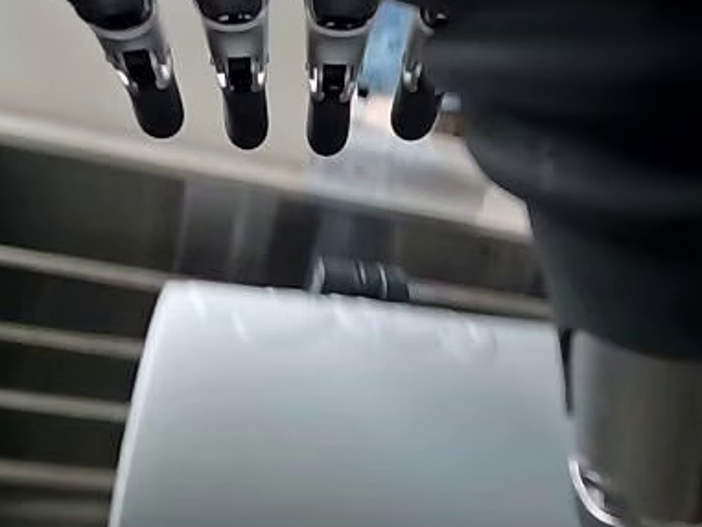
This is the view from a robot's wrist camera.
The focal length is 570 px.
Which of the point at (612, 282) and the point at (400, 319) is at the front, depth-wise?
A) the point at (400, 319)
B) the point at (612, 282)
B
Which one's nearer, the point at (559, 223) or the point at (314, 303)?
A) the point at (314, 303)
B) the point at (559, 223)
B
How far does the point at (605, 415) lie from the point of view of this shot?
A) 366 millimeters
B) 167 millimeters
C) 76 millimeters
C
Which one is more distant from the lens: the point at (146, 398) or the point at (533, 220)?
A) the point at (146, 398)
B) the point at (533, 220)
A
